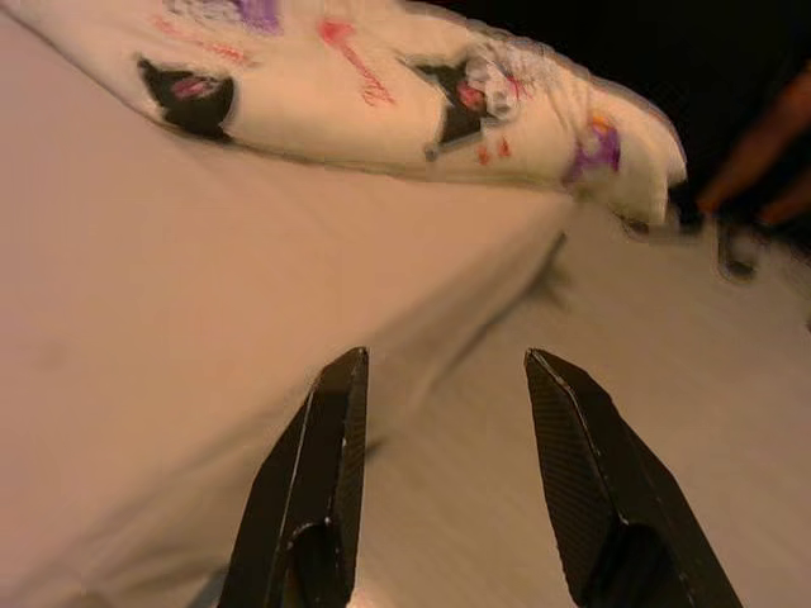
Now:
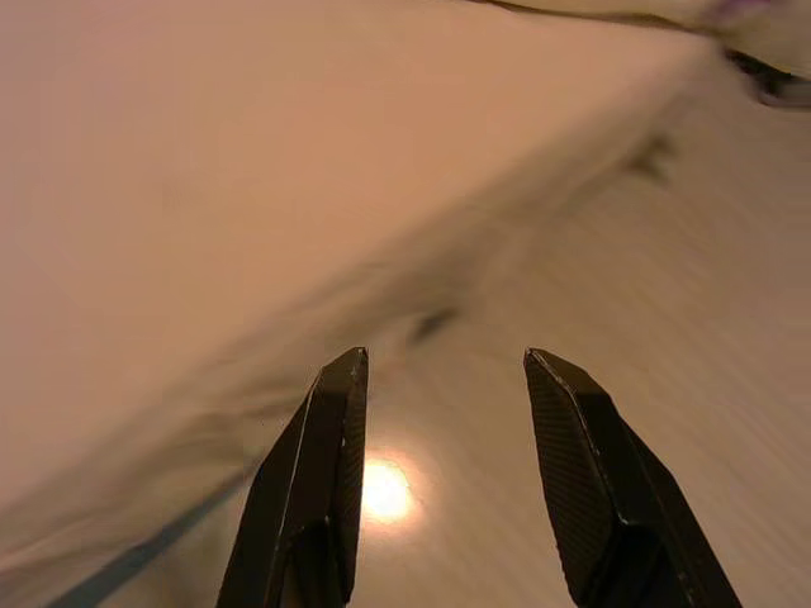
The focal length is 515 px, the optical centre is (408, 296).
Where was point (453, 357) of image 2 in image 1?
[375, 492]
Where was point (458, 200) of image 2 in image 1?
[359, 339]
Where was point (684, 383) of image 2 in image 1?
hidden
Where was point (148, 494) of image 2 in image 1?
out of view
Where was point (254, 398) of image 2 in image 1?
[147, 557]
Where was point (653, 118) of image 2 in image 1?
[539, 255]
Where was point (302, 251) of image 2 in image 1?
[204, 396]
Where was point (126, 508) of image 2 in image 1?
out of view
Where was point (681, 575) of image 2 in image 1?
on the gripper
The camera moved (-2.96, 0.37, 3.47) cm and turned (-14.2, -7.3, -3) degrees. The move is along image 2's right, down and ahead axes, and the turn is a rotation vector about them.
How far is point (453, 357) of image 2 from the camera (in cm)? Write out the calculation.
In image 1: (375, 492)
Lens distortion: small
Corrected for the turn = (375, 492) rotated by (14.2, 7.3, 3) degrees = (435, 356)
Disparity in x = 435 - 453 = -18 px
Pixels from centre = 435 - 408 = 27 px
Depth = (focal length · move right - pixels from centre · move ahead) / disparity = (515 · (-2.96) - 27 · 3.47) / (-18) = (-1524.4 - 93.69) / (-18) = -1618.09 / (-18) = 89.9 cm
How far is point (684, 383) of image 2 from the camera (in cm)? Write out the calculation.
In image 1: hidden, so can't triangulate
Depth by eye ≈ 94.2 cm
